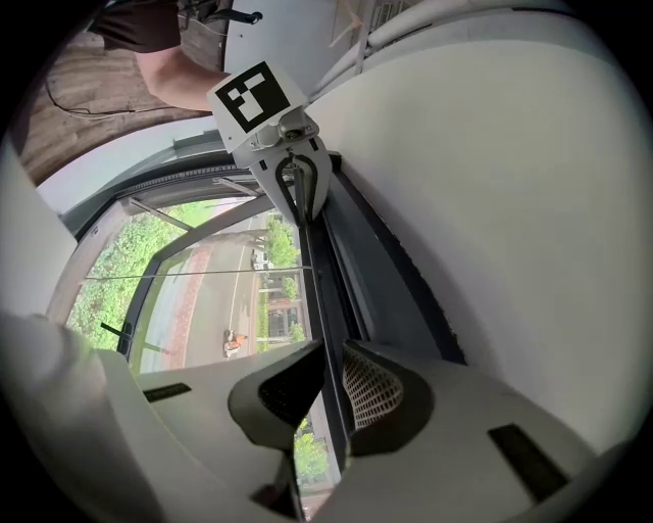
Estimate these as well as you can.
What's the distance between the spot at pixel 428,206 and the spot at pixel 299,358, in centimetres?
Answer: About 15.2 centimetres.
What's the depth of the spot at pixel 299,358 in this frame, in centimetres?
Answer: Estimated at 8.0 centimetres.
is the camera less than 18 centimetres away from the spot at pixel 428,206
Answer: Yes
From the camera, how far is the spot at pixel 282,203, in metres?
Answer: Somewhere near 0.189 metres.
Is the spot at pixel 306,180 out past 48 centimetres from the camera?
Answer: No
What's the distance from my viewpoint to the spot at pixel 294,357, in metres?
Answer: It's 0.081 metres away.
